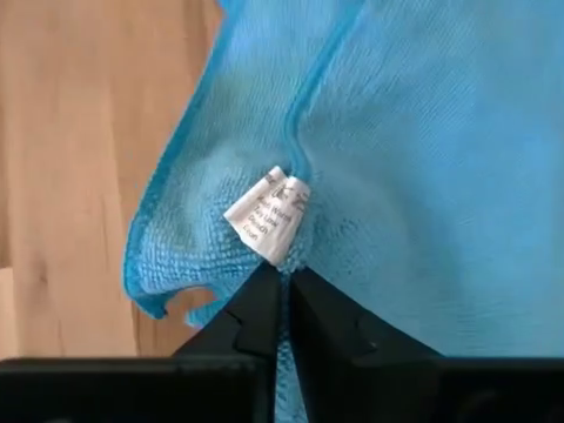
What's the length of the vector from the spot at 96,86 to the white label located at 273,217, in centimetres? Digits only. 10.0
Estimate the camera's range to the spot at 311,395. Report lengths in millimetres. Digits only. 79
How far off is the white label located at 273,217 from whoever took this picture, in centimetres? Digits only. 11.2
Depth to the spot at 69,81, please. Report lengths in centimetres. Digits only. 15.1
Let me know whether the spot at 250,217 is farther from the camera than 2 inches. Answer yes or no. Yes
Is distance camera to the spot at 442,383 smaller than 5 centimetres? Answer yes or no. Yes
